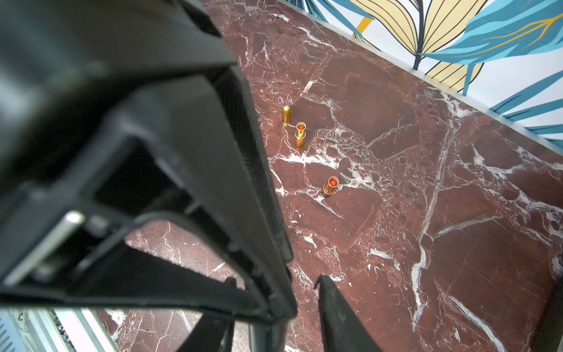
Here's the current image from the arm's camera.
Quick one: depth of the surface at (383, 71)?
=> Roughly 43.7 cm.
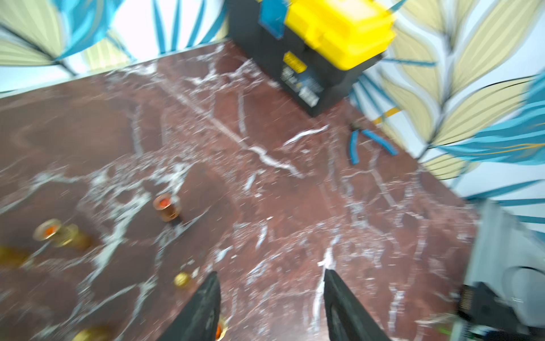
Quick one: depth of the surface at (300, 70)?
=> Roughly 39.4 cm.
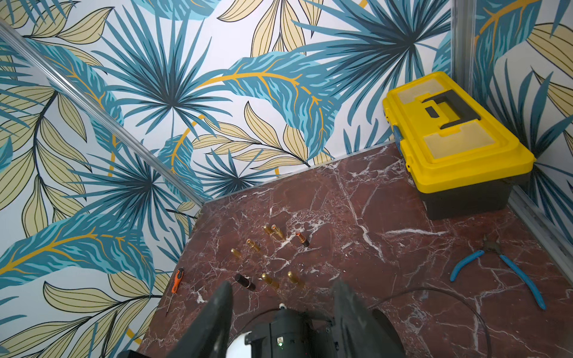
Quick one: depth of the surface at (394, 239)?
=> Roughly 51.6 cm.
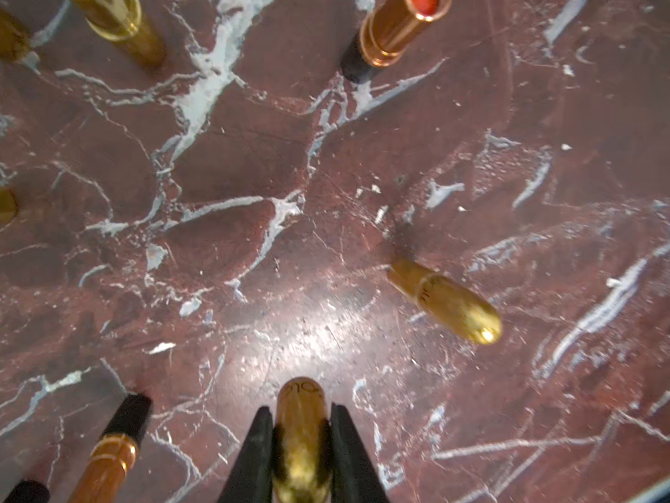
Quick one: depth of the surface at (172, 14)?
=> Roughly 13.1 cm.
